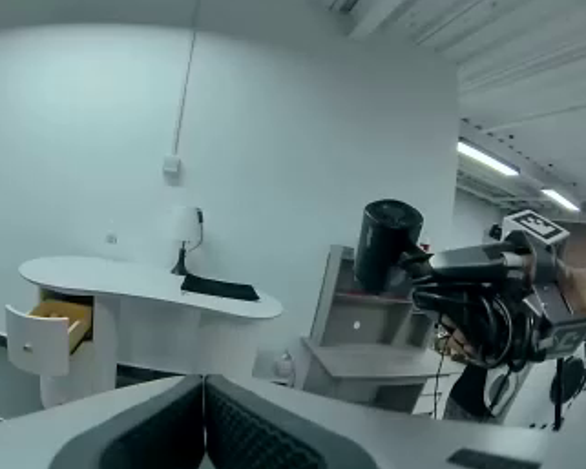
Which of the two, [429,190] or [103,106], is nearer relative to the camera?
[103,106]

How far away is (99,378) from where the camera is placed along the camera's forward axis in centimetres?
94.1

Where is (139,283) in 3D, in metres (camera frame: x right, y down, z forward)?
(-0.632, 0.212, 1.020)

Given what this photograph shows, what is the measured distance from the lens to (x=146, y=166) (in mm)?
1330

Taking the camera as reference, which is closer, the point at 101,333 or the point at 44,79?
the point at 101,333

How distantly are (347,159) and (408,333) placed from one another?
121.3 centimetres

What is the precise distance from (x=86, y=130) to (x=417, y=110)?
213.2 cm

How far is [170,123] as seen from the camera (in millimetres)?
1357

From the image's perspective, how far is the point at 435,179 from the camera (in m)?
1.975

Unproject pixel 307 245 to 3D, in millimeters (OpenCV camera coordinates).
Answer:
(87, 64, 1673)

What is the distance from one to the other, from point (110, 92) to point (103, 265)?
1001 mm

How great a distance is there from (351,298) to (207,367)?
98.2cm

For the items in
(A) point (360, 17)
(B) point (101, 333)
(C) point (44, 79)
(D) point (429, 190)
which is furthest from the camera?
(D) point (429, 190)

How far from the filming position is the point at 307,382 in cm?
164.7

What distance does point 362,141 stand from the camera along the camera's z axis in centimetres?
175.1

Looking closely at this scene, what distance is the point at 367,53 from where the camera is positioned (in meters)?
1.748

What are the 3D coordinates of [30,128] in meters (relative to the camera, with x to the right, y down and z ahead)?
(-1.465, -0.664, 1.065)

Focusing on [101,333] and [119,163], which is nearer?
[101,333]

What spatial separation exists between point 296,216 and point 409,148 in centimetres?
93.7

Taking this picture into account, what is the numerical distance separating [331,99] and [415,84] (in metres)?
0.716

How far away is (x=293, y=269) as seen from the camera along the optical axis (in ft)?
5.426

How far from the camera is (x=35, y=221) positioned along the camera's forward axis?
111.4 cm

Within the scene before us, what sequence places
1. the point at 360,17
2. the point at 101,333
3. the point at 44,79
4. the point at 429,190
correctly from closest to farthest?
the point at 101,333 → the point at 44,79 → the point at 360,17 → the point at 429,190
